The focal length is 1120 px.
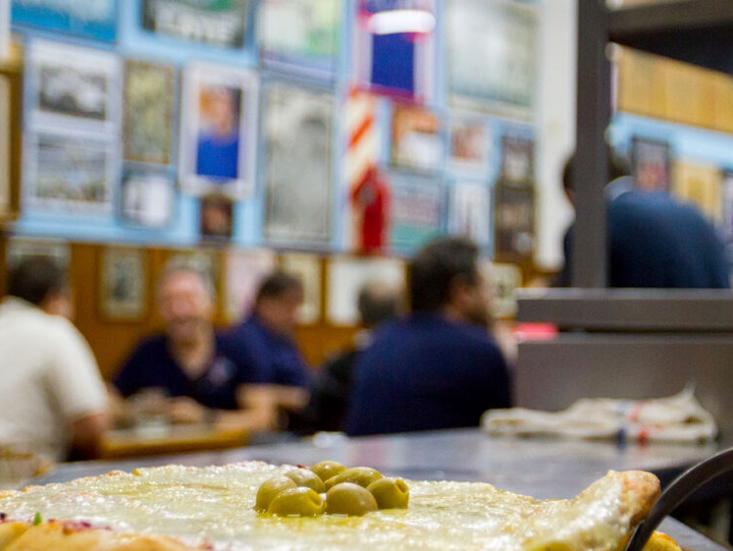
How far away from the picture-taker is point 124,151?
19.8ft

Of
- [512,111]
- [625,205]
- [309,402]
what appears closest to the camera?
[625,205]

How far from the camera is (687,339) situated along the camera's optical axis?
2.35 metres

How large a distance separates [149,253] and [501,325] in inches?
105

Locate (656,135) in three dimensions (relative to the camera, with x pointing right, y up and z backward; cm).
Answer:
(225, 109, -865)

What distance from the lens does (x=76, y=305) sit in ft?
19.1

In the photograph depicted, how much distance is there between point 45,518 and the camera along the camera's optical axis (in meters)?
0.99

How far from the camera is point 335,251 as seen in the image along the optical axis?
7.10 meters

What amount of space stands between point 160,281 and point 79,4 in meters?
1.47

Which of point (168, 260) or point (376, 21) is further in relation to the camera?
point (376, 21)

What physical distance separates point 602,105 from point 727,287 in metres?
0.83

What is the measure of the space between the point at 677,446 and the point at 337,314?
5.05 metres

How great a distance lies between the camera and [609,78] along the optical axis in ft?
8.78

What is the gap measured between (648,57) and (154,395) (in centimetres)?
329

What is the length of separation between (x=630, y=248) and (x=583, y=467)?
1.21 metres

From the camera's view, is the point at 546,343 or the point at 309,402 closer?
the point at 546,343

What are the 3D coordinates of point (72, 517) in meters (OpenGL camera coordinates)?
(-0.26, -0.21, -0.99)

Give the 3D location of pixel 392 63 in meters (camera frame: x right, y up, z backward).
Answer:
(0.18, 1.40, -7.47)

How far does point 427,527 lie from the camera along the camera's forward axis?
3.17 feet

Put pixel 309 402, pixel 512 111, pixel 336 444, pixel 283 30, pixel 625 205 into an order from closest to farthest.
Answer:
pixel 336 444 < pixel 625 205 < pixel 309 402 < pixel 283 30 < pixel 512 111

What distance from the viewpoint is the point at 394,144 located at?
7.44 metres

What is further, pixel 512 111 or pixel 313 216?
pixel 512 111

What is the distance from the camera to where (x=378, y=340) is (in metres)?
3.67
